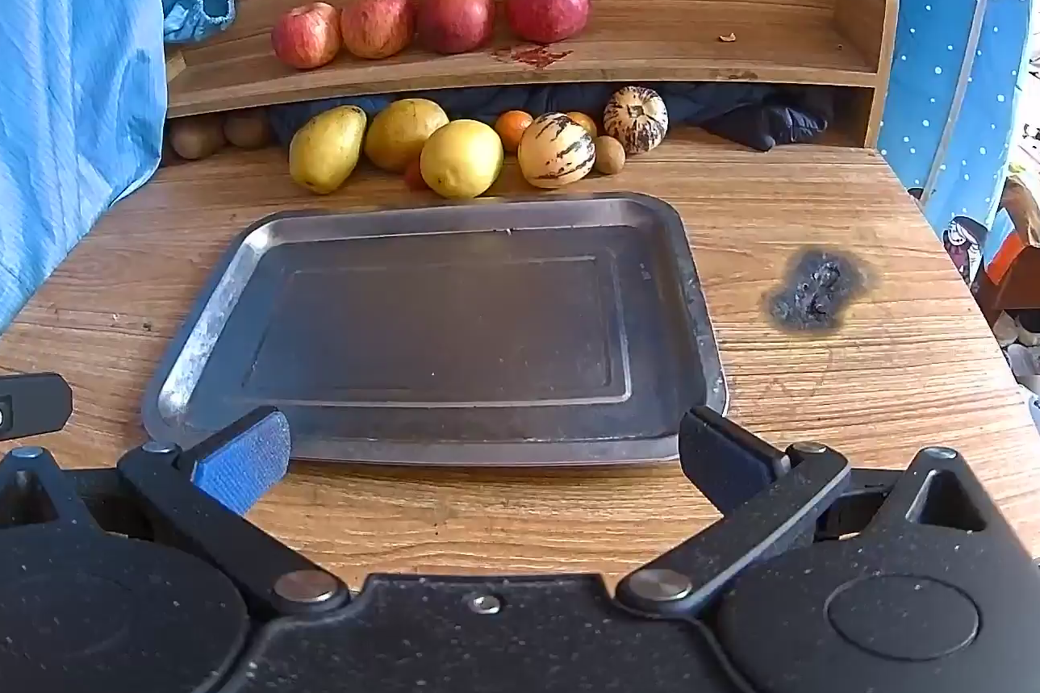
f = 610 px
How broad is the yellow round fruit @ (x=461, y=159) (inches)? Return JSON.
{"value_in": 2.3}

Pick the farther one: the dark cloth @ (x=752, y=118) or the empty steel tray @ (x=194, y=347). Return JSON.
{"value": "dark cloth"}

Depth reading at the yellow pear @ (x=326, y=148) (inches)? Return JSON.
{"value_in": 17.2}

